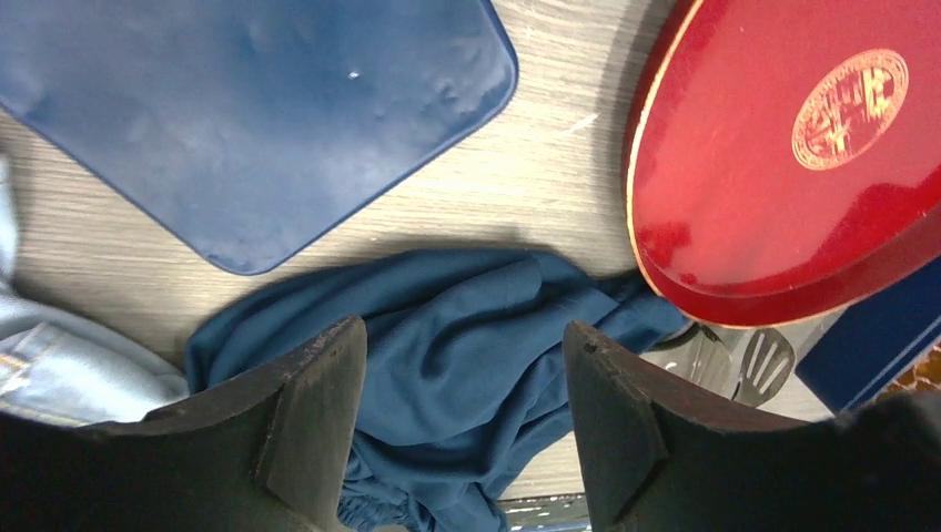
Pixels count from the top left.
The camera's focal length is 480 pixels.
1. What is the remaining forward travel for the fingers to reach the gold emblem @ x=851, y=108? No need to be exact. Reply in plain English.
17 centimetres ahead.
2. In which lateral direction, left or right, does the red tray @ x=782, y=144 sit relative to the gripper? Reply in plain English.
That's right.
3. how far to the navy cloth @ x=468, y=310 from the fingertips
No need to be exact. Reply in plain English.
The gap is 12 centimetres.
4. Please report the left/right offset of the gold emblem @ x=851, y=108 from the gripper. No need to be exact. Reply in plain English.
It's 23 centimetres to the right.
